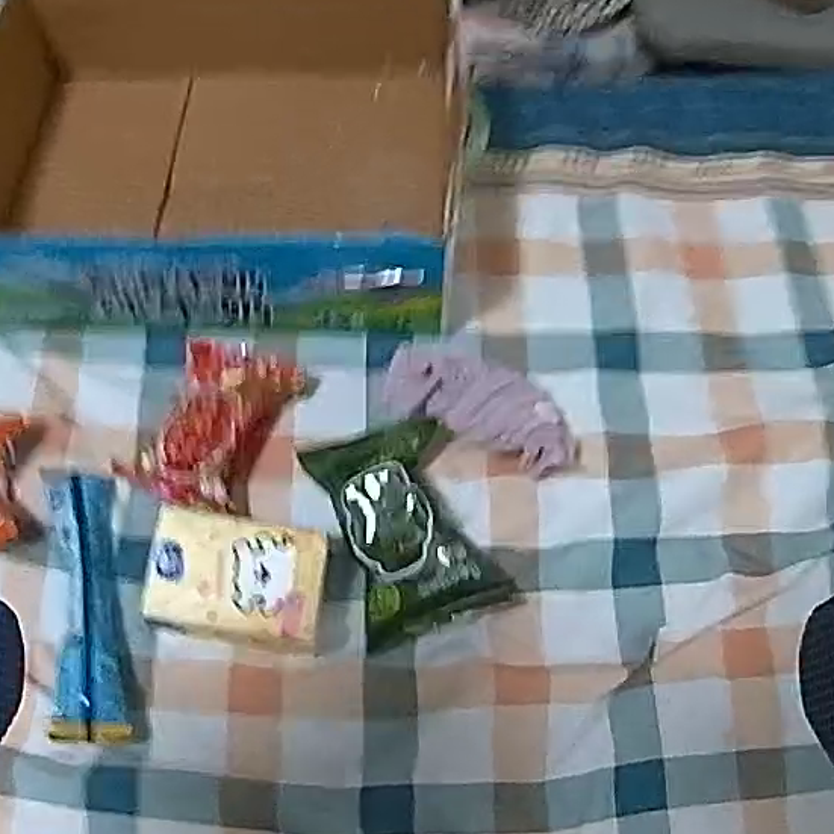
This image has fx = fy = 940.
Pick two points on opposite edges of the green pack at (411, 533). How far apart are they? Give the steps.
True size ~ 11.5 cm
Opposite edges: (374, 431), (444, 622)
Apparent size = sqrt((444 - 374)**2 + (622 - 431)**2) = 203 px
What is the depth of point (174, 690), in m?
0.464
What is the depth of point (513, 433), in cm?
54.6
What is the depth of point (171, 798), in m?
0.427
